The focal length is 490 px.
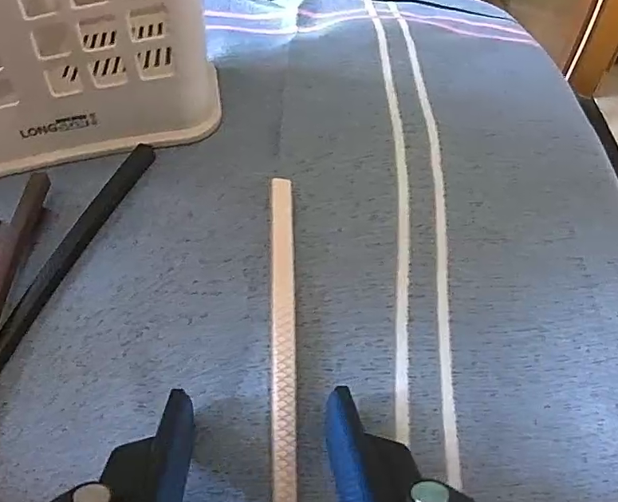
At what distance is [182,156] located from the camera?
0.618ft

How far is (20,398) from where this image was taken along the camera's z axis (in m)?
0.126

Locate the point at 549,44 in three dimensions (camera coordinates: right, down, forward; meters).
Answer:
(0.550, -0.469, 0.950)

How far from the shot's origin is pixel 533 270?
15.8 cm

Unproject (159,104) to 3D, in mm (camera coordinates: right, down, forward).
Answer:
(-57, -58, 180)

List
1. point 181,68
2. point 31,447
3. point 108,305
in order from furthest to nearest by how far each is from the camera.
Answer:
1. point 181,68
2. point 108,305
3. point 31,447

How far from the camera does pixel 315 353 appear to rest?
142 mm

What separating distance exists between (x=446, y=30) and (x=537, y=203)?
12.3 cm

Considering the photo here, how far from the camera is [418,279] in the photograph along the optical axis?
15.7 centimetres

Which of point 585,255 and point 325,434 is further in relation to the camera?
point 585,255

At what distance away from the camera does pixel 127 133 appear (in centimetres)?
18.7

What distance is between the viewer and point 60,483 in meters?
0.113

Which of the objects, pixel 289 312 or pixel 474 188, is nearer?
pixel 289 312

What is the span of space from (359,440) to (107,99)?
152mm

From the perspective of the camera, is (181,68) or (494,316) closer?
(494,316)

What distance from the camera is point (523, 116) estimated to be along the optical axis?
202 mm

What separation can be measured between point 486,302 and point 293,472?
8.1 cm

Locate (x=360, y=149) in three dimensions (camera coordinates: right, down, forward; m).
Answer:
(0.020, -0.039, 0.188)

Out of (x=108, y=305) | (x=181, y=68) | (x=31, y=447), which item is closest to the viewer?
(x=31, y=447)

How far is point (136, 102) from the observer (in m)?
0.177

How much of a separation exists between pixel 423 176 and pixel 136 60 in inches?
4.48

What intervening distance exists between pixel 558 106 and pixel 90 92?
0.681 ft
